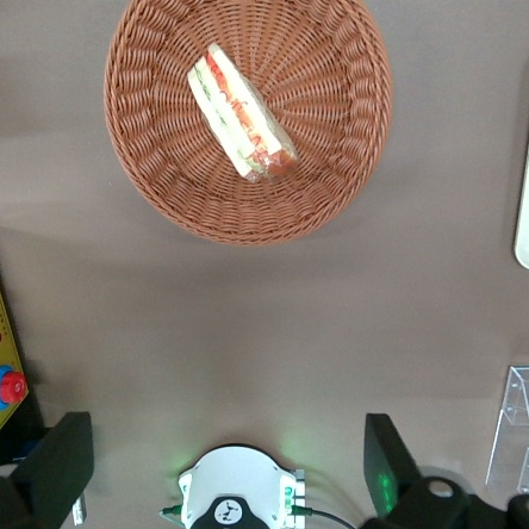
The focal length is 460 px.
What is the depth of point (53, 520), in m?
0.12
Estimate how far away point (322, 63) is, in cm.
48.7
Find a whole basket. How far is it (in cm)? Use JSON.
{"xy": [302, 38], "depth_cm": 47.8}
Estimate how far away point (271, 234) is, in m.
0.53
